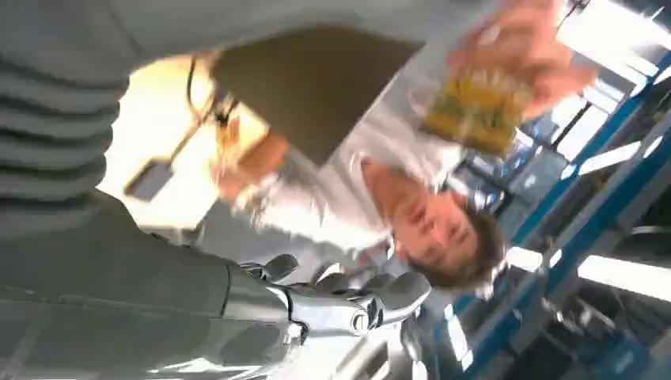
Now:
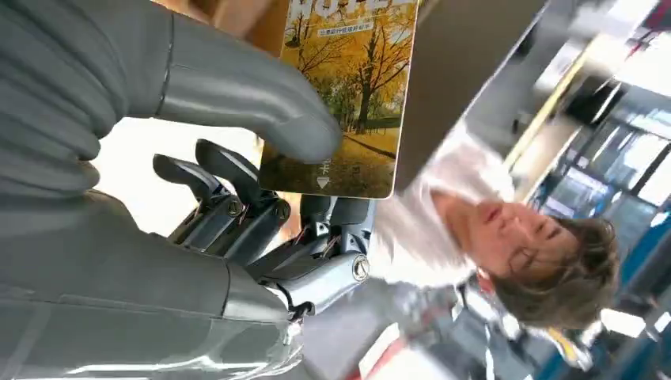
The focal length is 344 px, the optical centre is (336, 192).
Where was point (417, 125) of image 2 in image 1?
[339, 102]
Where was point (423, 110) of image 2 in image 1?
[345, 88]
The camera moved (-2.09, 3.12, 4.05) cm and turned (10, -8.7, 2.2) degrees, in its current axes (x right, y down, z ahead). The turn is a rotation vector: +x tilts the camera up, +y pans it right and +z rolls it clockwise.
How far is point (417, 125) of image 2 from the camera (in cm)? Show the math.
Match in image 1: (339, 102)
Lens distortion: small
Without the rotation = (339, 102) rotated by (-10, 8.7, -2.2) degrees = (389, 162)
Disparity in y = 162 - 125 = 37 px
Pixels from centre = 162 - 192 = -30 px
Depth = (focal length * move down - pixels from centre * move ahead) / disparity = (344 * 3.12 - (-30) * 4.05) / 37 = (1073.28 - (-121.5)) / 37 = 1194.78 / 37 = 32.3 cm
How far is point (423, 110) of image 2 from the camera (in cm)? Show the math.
Match in image 1: (345, 88)
Lens distortion: small
Without the rotation = (345, 88) rotated by (-10, 8.7, -2.2) degrees = (394, 149)
Disparity in y = 149 - 110 = 39 px
Pixels from centre = 149 - 192 = -43 px
Depth = (focal length * move down - pixels from centre * move ahead) / disparity = (344 * 3.12 - (-43) * 4.05) / 39 = (1073.28 - (-174.15)) / 39 = 1247.43 / 39 = 32.0 cm
